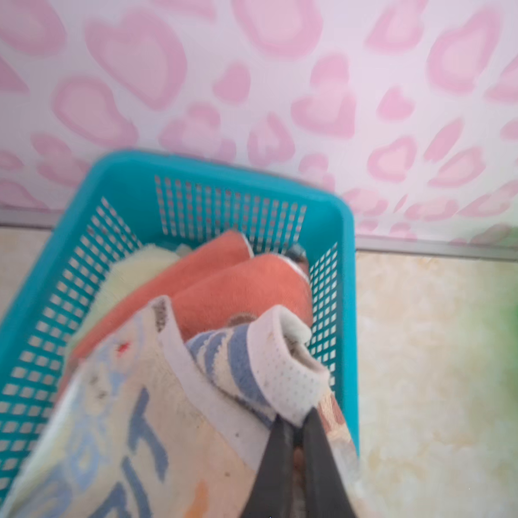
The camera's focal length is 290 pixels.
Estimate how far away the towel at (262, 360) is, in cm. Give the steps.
True size ≈ 3.3 cm
Endpoints: (234, 397), (296, 316)
Size in pixels = sqrt((296 - 234)^2 + (397 - 316)^2) = 102 px
Depth = focal length * true size / size in pixels = 290 * 3.3 / 102 = 9.4 cm
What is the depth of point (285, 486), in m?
0.063
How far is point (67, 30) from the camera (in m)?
0.217
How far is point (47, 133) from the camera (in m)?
0.288
